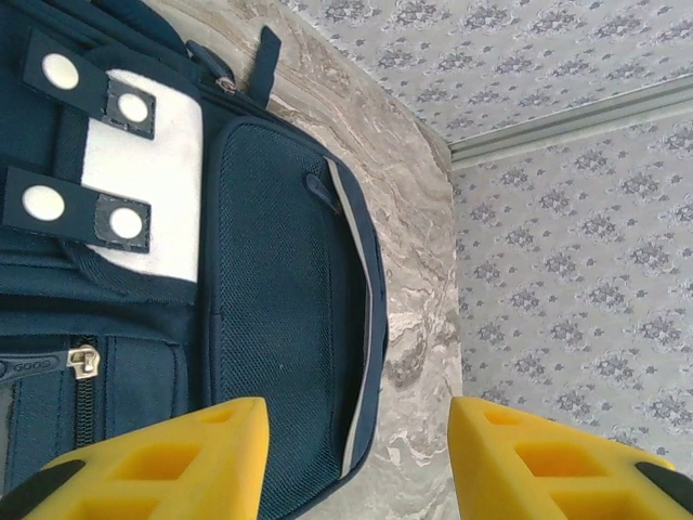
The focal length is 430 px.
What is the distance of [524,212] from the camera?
0.785 m

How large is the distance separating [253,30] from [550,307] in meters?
0.626

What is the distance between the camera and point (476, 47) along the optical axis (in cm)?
57.0

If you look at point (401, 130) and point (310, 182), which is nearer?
point (310, 182)

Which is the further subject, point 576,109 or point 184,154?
point 576,109

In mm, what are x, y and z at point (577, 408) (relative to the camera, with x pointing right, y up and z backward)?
(370, -243, -689)

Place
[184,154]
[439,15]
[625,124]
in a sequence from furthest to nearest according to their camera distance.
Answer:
[625,124] > [439,15] > [184,154]

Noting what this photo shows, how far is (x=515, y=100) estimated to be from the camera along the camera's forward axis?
27.48 inches

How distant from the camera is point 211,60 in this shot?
0.886 ft

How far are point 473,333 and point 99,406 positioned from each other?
0.720 meters

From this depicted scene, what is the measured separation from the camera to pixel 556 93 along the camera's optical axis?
2.237ft

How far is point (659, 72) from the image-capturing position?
0.626m

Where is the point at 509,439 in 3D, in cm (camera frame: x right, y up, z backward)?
(2.6, -3.0, -7.0)

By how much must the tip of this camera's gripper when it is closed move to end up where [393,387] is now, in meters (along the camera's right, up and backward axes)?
(0.053, -0.130, -0.462)

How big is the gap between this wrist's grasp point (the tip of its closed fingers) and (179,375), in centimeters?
14.4

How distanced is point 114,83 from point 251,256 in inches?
4.41

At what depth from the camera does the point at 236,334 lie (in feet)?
0.767

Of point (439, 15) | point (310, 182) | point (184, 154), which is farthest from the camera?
point (439, 15)

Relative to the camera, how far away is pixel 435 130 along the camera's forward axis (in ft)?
2.592

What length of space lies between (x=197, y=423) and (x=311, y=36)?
515 millimetres

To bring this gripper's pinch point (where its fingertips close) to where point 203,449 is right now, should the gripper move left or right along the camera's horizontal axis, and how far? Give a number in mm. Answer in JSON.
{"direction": "left", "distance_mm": 25}

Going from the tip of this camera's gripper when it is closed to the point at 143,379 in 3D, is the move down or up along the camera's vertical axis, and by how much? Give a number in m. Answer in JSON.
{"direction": "down", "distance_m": 0.019}

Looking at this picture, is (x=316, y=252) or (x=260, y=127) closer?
(x=260, y=127)

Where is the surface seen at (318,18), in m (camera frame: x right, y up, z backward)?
(-0.040, 0.293, -0.512)

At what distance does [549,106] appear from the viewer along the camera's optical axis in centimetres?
71.8

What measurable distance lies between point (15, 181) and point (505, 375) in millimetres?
764

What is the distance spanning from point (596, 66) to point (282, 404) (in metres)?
0.652
